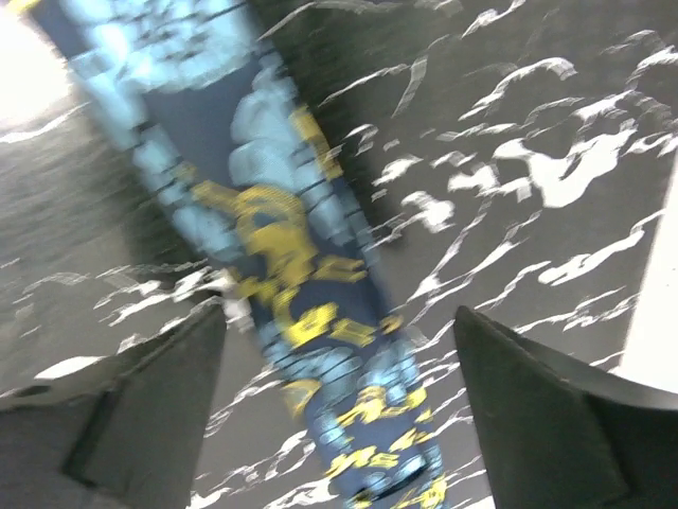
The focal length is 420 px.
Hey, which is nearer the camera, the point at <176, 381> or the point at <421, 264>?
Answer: point at <176, 381>
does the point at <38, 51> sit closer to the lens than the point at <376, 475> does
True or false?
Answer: True.
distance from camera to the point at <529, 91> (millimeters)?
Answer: 139
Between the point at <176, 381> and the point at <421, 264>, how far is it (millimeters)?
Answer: 101
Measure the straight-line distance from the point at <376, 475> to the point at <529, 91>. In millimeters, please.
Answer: 188
